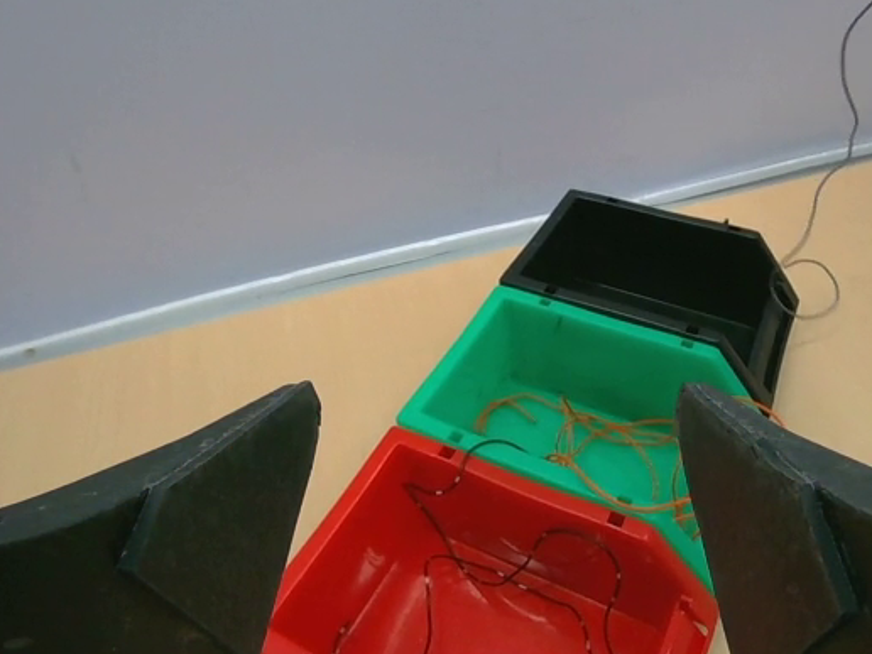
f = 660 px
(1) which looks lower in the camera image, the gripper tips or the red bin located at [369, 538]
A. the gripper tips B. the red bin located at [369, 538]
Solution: B
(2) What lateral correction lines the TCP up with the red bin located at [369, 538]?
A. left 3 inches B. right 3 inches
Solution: A
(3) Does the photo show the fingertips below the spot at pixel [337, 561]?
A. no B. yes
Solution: A
